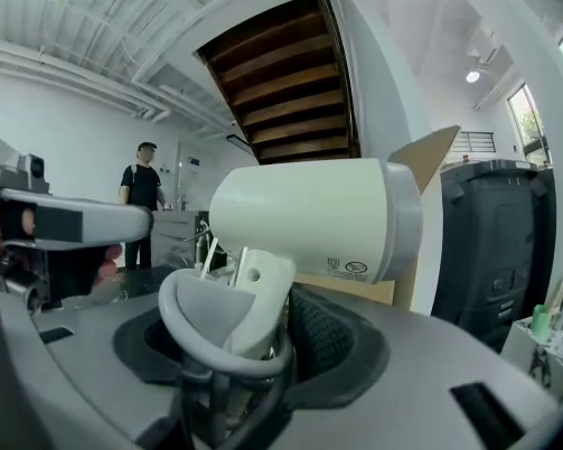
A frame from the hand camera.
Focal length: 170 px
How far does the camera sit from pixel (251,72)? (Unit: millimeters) about 1253 mm
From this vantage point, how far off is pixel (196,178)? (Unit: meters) about 2.803 m
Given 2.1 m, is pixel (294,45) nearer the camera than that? yes
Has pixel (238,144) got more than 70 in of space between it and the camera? yes
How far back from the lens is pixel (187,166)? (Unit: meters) about 2.587 m
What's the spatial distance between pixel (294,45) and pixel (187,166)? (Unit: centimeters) about 248.7 cm
